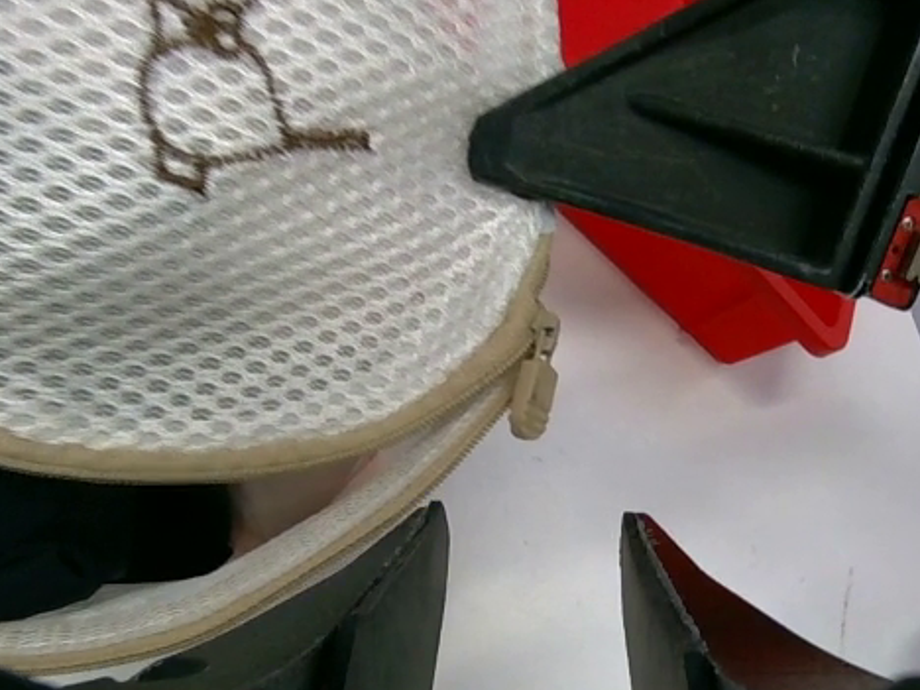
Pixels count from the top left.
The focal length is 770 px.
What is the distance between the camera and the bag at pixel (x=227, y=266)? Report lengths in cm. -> ~13.6 cm
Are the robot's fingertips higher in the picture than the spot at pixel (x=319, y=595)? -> yes
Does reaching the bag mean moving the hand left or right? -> left
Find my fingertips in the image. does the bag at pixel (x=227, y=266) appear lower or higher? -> higher
